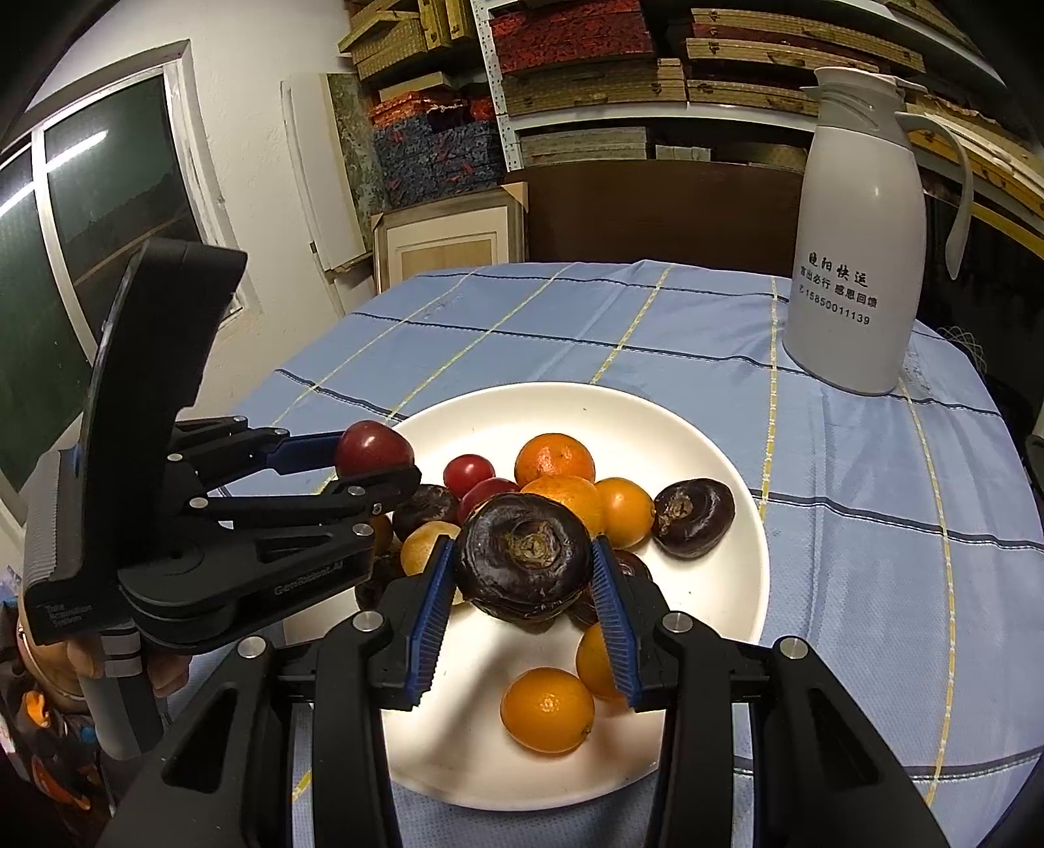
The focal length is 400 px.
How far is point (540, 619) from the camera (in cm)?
11.2
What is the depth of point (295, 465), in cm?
17.3
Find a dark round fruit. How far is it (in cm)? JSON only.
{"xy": [432, 501], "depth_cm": 22.3}
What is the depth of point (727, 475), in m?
0.20
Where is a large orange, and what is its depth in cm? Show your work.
Location: (549, 454)
Edges: (515, 461), (591, 456)
Apparent size = √((591 - 515)² + (461 - 456)²) = 76 px
True size ≈ 4.2 cm
Distance from the camera = focal length × true size / apparent size = 400 × 4.2 / 76 = 22.1 cm
